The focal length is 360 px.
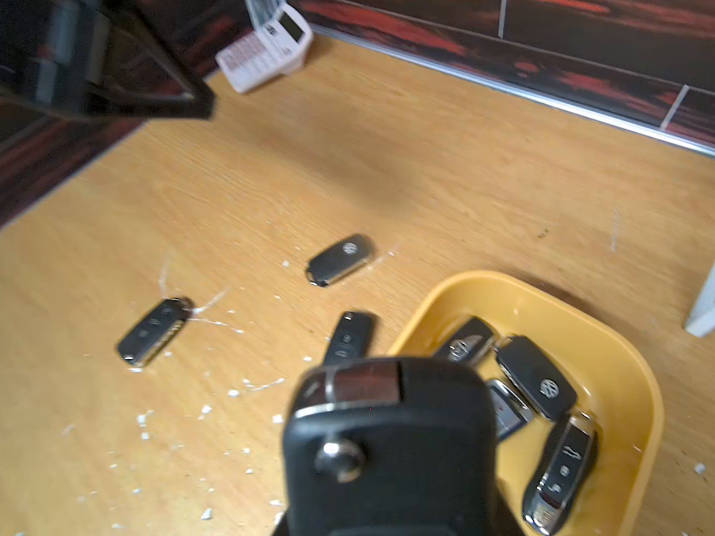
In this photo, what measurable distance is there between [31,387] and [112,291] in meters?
0.11

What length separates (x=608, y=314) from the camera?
1.019 ft

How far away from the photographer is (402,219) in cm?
40.7

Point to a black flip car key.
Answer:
[386,464]

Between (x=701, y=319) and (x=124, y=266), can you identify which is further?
(x=124, y=266)

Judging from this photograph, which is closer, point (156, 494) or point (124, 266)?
point (156, 494)

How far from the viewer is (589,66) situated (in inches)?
17.09

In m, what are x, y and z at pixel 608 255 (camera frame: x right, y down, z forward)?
(0.248, -0.011, 0.340)

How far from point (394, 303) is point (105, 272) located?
33.9 centimetres

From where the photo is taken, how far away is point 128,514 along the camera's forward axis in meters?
0.30

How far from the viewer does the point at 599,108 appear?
450mm

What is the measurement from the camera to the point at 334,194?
44.5 centimetres

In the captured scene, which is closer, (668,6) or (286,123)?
(668,6)

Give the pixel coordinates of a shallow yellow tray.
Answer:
[644, 408]

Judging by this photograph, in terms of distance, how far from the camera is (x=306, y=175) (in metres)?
0.47

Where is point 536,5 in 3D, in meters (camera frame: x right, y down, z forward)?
(0.217, -0.295, 0.429)

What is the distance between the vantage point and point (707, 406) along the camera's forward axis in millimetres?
258

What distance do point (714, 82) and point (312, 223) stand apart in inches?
17.84

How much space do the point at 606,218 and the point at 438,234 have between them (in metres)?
0.17
